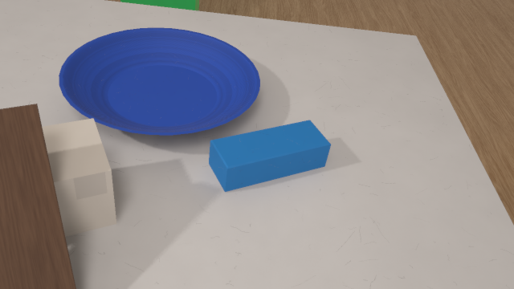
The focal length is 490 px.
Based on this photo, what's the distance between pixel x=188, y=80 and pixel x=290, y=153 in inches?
5.7

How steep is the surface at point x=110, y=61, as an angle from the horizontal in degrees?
33

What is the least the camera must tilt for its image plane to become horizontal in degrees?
50

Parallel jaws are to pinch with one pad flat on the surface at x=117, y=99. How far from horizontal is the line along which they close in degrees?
90

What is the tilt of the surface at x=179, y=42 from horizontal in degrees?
35

